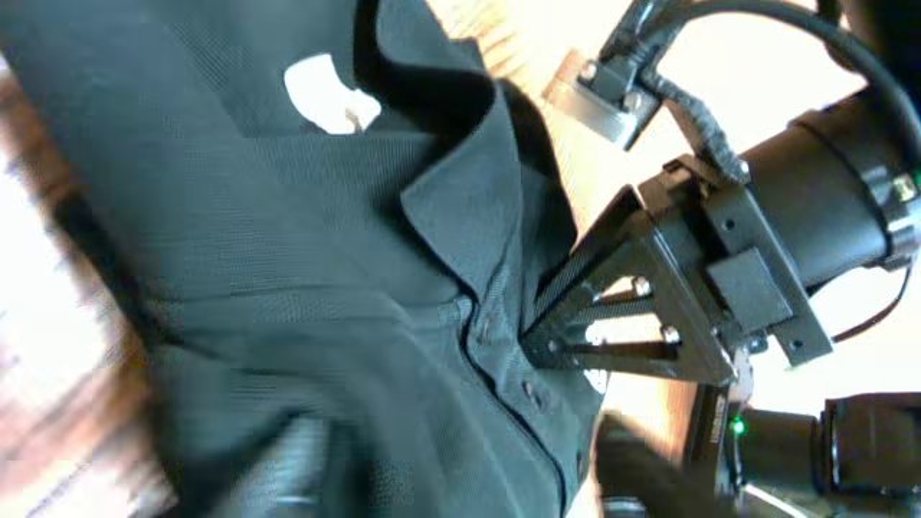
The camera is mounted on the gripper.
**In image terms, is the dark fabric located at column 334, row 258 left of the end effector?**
Yes

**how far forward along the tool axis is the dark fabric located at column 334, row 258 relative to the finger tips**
0.040 m

